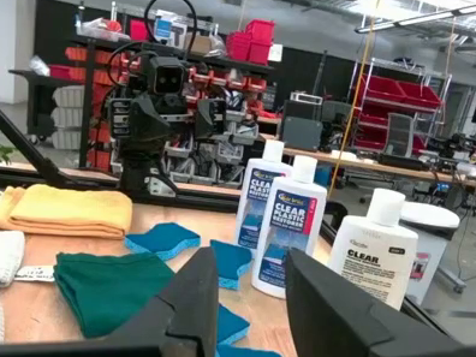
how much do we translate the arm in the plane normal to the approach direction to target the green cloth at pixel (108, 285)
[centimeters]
12.7 cm to the left and 17.6 cm down

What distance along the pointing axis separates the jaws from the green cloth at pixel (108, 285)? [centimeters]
26.1 cm

